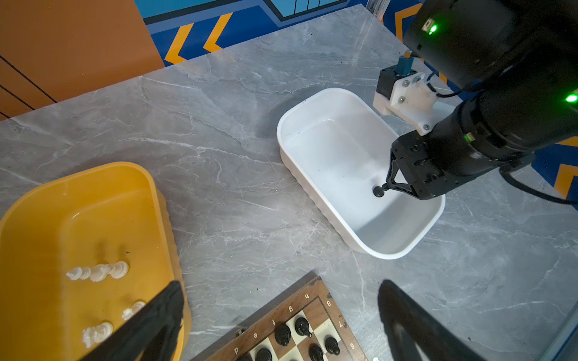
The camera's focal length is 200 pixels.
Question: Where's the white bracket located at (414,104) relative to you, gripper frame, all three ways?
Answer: 6.1 inches right, 2.1 inches up and 7.0 inches forward to reach the white bracket located at (414,104).

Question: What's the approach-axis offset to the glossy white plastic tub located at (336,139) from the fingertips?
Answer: It's 12.0 inches.

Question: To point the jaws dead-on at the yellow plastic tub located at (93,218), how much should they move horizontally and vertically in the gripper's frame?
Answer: The in-plane displacement from the gripper axis to the yellow plastic tub located at (93,218) amounts to 10.5 inches left and 3.7 inches down.

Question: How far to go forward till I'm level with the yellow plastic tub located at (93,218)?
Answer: Roughly 7.0 inches ahead of the tips.

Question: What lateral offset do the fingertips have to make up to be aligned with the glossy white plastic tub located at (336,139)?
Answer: 4.2 inches right or so.

